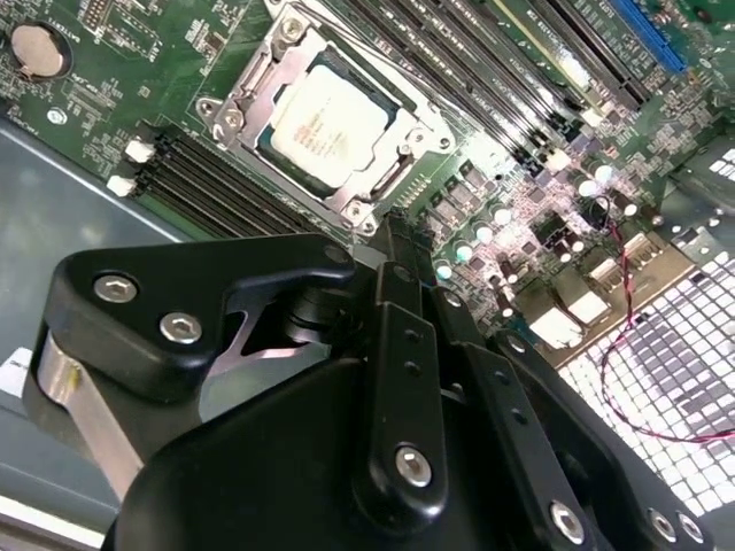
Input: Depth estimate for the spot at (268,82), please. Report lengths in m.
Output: approx. 0.192 meters
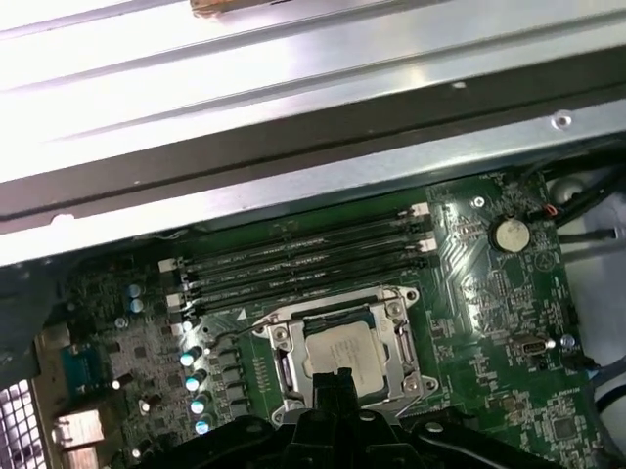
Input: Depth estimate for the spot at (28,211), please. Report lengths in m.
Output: approx. 0.087 meters
